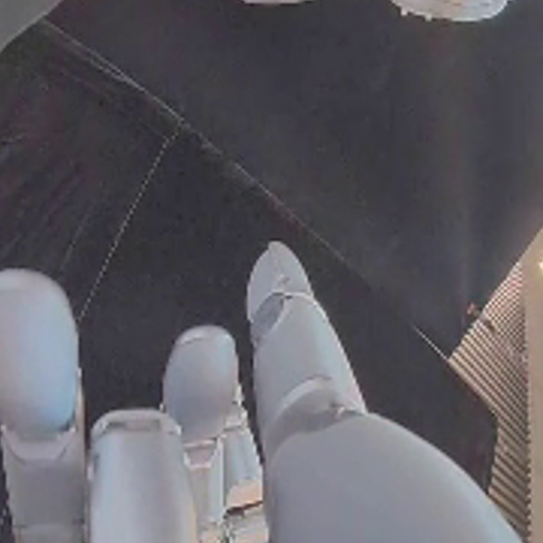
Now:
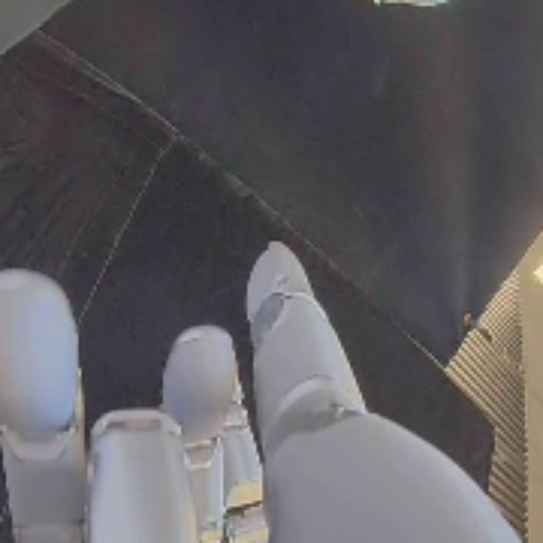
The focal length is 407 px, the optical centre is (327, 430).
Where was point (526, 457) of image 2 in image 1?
[529, 449]
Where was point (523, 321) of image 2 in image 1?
[527, 313]
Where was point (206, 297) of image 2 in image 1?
[208, 293]
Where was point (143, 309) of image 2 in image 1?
[148, 298]
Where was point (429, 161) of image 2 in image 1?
[434, 153]
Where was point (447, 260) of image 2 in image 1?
[451, 252]
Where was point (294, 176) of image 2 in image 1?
[298, 167]
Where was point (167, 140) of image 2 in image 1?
[171, 129]
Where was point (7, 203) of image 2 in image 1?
[12, 193]
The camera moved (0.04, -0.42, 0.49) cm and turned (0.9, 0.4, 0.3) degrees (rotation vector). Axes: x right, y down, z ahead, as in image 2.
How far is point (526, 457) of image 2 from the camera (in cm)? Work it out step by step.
Same point in image 1: (529, 449)
Lens distortion: too large to triangulate
Estimated depth ≈ 169.9 cm
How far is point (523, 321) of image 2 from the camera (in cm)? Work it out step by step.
Same point in image 1: (527, 313)
Lens distortion: too large to triangulate
Estimated depth ≈ 199.6 cm
